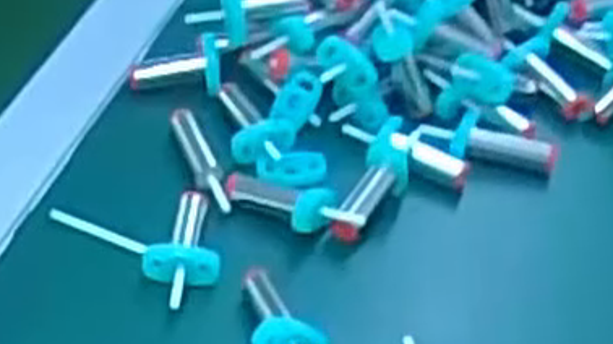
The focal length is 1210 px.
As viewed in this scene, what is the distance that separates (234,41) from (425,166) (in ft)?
0.396

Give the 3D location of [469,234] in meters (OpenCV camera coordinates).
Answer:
(0.075, 0.029, 0.561)

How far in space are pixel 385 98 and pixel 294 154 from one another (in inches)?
2.29

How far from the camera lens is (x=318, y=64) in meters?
0.579

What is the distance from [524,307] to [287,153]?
0.425ft

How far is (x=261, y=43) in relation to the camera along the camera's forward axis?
60.4 cm

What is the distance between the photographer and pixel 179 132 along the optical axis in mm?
555

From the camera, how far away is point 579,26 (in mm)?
625

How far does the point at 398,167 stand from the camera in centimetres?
54.4

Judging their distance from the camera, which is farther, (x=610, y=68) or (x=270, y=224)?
(x=610, y=68)

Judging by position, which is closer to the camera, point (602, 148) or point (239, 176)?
point (239, 176)

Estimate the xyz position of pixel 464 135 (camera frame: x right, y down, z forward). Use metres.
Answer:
(0.073, -0.017, 0.569)

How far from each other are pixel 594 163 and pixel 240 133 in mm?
177

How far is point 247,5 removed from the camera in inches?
23.46

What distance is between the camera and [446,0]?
1.940 ft

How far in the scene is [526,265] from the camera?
567 millimetres

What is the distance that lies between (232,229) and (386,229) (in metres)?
0.069

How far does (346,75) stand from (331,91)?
0.034 feet

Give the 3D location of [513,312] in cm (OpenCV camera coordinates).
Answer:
(9.4, 6.4, 56.1)

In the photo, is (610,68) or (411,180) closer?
(411,180)

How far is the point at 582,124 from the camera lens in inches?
23.56
